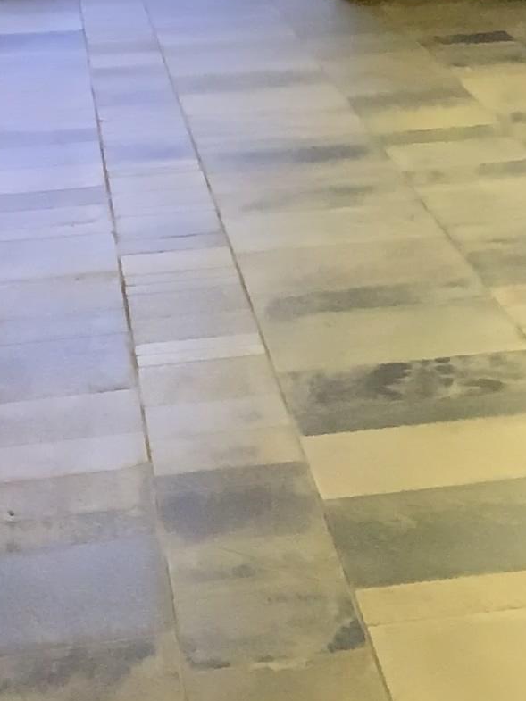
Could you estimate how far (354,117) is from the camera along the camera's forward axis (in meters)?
4.86

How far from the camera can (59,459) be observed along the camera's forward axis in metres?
2.85

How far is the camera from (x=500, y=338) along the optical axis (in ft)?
10.7

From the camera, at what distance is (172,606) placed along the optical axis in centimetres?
238

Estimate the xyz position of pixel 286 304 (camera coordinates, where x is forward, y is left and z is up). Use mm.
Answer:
(3502, -59, 111)

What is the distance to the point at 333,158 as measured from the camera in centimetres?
451

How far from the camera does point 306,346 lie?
129 inches

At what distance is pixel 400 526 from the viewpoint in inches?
101

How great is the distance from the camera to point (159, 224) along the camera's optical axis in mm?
4048

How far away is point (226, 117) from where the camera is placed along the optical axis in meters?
4.93
